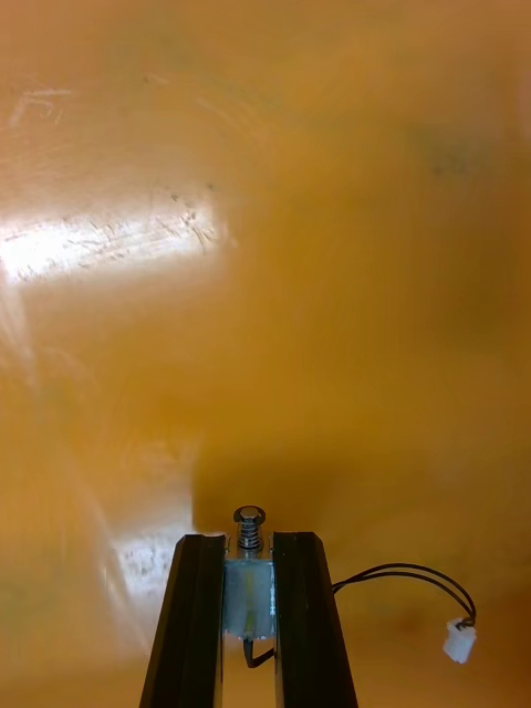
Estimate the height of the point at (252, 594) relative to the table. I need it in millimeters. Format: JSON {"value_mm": 20}
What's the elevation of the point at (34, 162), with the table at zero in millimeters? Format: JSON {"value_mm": 0}
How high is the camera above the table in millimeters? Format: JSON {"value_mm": 95}
